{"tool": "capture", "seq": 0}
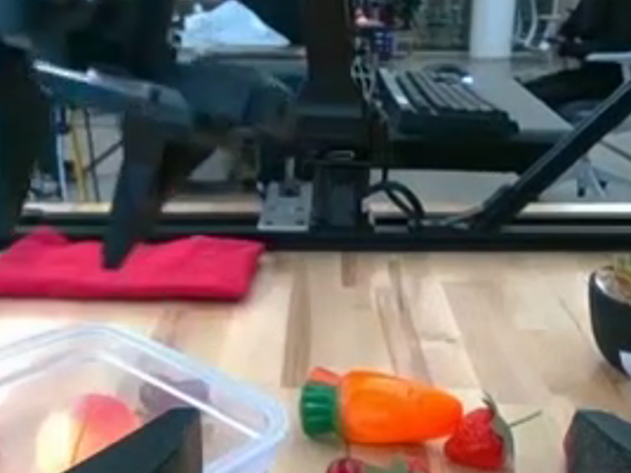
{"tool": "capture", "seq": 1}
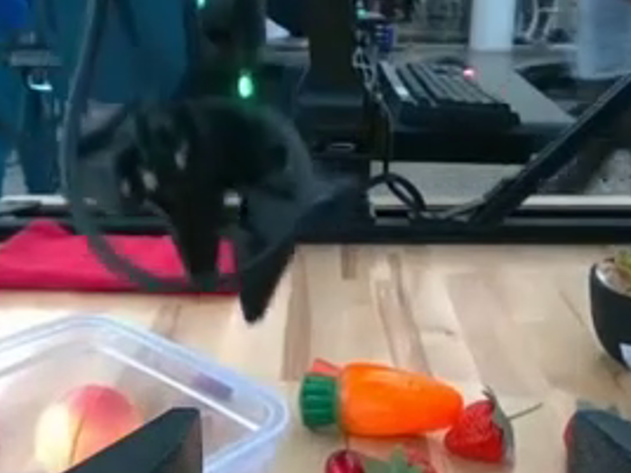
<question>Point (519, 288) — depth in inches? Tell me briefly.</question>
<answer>About 25.8 in from the camera.</answer>
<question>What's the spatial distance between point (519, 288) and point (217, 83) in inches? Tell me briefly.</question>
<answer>Around 16.2 in.</answer>
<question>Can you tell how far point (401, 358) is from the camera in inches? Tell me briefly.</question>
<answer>20.9 in, roughly.</answer>
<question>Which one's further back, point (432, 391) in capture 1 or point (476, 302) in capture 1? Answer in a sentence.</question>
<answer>Point (476, 302) in capture 1 is more distant.</answer>
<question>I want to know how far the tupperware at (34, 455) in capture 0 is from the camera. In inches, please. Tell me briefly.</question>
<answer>Estimated at 14.7 in.</answer>
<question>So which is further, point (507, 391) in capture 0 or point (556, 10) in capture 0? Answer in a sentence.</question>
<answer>I think point (556, 10) in capture 0.</answer>
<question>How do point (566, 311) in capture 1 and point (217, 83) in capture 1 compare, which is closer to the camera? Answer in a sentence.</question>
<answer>The closer one is point (217, 83) in capture 1.</answer>
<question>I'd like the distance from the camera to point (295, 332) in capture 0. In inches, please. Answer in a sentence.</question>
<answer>Its depth is about 23.0 in.</answer>
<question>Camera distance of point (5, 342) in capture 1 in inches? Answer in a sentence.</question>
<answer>I'd estimate 15.6 in.</answer>
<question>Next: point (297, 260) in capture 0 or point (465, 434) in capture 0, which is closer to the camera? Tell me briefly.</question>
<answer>Going with point (465, 434) in capture 0.</answer>
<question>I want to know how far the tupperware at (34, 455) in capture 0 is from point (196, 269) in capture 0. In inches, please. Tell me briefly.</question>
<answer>12.3 in or so.</answer>
